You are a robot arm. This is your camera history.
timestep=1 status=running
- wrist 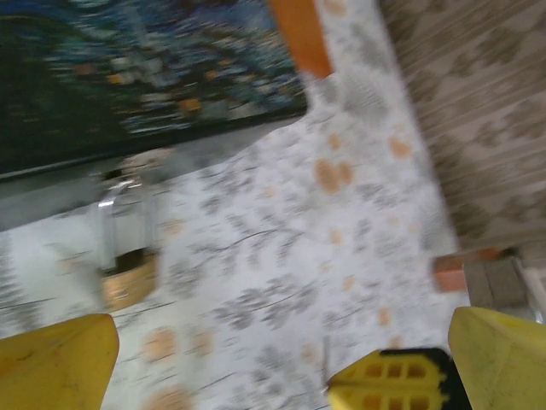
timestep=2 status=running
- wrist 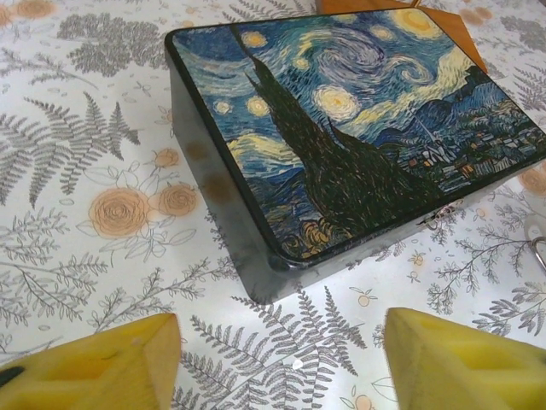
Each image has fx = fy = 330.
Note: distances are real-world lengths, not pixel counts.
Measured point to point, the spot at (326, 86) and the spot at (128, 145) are 16.1 centimetres apart.
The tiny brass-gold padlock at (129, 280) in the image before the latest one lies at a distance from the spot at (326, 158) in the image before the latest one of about 25.6 centimetres.
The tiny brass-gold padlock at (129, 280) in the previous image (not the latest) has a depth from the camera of 16.4 centimetres.
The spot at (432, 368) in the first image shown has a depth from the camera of 17.7 centimetres.
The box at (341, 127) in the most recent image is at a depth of 20.6 centimetres.
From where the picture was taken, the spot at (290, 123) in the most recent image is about 19.8 centimetres away.
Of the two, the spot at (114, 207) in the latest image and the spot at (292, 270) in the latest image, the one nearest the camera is the spot at (292, 270) in the latest image.
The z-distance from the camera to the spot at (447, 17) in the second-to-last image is 63.1 centimetres.
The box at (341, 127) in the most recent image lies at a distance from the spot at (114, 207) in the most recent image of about 16.7 centimetres.
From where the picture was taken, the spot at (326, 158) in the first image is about 36.7 centimetres away.
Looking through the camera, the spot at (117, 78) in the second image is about 29.6 centimetres away.
